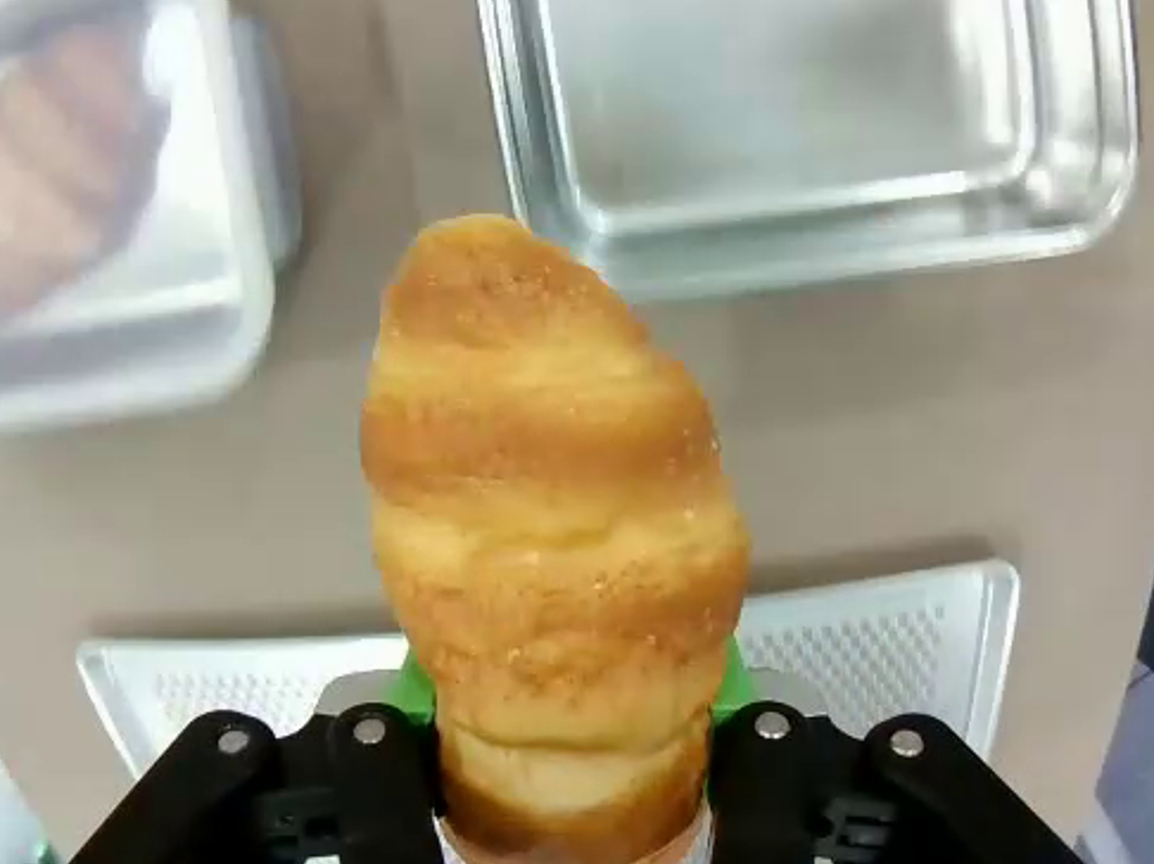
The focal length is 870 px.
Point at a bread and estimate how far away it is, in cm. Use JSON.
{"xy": [549, 601], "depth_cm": 9.7}
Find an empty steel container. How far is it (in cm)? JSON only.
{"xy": [810, 29], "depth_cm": 25.5}
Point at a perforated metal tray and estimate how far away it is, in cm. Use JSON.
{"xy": [879, 646], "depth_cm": 33.2}
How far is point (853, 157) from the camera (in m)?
0.267
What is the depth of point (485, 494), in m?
0.100
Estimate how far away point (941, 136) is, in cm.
26.3
